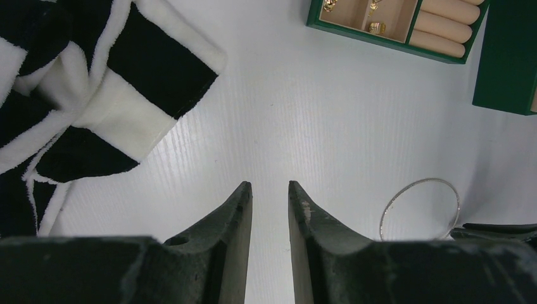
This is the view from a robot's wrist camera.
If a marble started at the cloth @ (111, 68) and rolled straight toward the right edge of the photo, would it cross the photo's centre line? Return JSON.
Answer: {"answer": "yes"}
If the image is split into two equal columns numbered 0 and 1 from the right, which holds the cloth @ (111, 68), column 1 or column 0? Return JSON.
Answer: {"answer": "column 1"}
